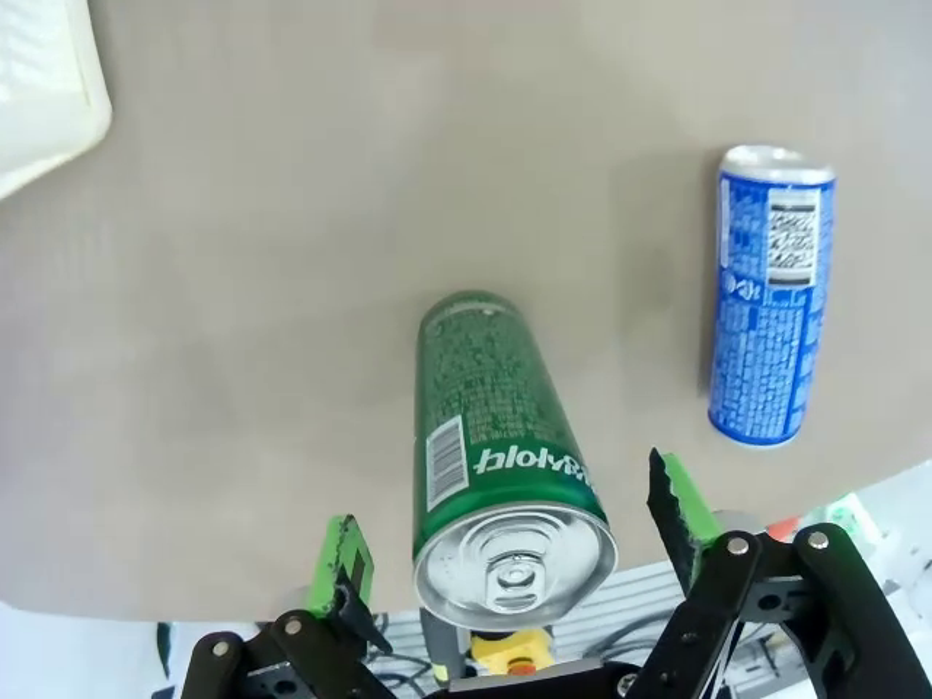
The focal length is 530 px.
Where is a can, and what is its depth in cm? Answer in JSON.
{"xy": [513, 538], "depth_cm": 11.6}
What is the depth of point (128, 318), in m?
0.223
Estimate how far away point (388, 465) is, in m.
0.277
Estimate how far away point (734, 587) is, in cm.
8.0
